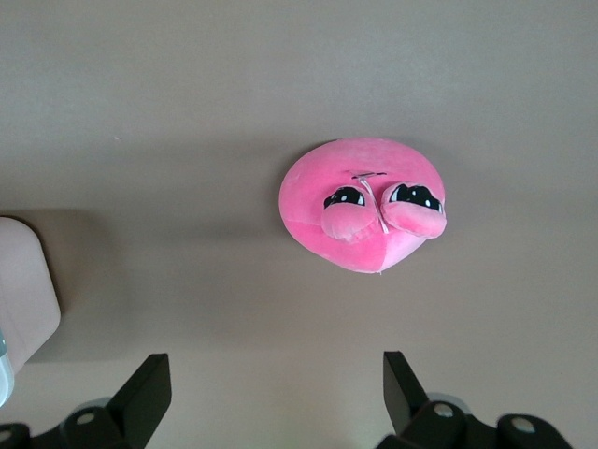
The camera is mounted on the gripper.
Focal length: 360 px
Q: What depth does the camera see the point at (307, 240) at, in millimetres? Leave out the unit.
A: 406
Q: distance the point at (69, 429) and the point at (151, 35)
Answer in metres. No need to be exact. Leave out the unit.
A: 0.45
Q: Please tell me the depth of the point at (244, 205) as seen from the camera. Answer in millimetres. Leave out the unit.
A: 492
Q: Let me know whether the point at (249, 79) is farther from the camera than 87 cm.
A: no
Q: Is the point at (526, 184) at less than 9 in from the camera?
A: no
